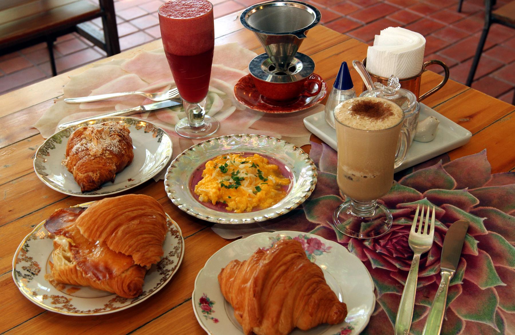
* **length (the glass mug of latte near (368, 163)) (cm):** 15.4
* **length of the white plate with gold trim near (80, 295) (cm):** 17.1
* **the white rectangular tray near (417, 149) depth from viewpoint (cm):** 89.0
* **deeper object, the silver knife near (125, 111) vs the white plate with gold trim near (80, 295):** silver knife
